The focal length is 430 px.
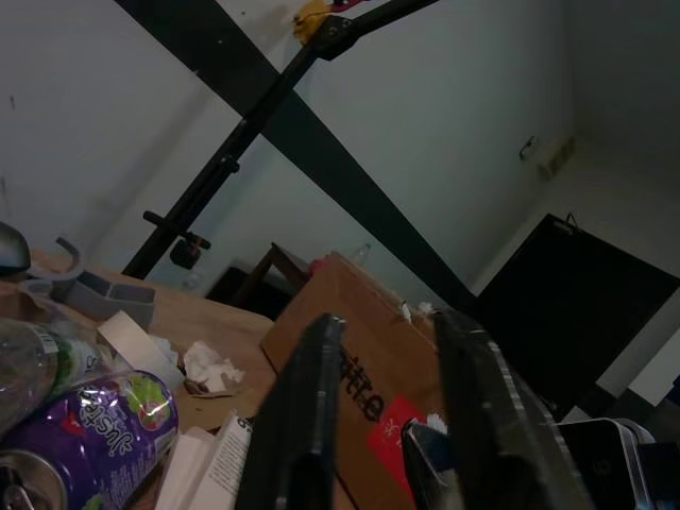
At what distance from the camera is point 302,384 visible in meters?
0.078

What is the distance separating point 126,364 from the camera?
31.5 cm

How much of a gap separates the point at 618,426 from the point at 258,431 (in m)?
0.196

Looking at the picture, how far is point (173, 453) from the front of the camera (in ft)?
0.964

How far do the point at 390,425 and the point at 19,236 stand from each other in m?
0.407

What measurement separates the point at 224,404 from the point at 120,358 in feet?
0.432

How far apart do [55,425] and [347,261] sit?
0.448 metres

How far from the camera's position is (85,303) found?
39.4 centimetres

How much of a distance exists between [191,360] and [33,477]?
0.785ft

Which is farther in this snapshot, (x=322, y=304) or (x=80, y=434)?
(x=322, y=304)

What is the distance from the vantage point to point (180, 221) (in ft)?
4.039

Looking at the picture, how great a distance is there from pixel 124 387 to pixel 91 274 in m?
0.211

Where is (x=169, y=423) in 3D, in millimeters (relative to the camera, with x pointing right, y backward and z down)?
(-115, -275, 111)

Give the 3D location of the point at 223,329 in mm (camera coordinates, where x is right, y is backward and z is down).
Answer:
(-167, -579, 105)

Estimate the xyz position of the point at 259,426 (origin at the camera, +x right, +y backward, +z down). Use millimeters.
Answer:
(-15, -75, 31)

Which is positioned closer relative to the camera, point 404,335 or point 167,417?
point 167,417

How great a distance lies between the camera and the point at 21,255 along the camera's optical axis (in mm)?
374

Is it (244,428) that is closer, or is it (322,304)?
(244,428)

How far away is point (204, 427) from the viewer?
1.179 feet

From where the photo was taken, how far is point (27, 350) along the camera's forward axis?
0.645 ft

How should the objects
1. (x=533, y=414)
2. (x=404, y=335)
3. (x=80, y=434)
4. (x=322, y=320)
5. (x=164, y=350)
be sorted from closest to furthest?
(x=533, y=414), (x=322, y=320), (x=80, y=434), (x=164, y=350), (x=404, y=335)

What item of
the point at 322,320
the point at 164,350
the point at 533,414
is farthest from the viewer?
the point at 164,350

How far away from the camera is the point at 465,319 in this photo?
3.84 inches
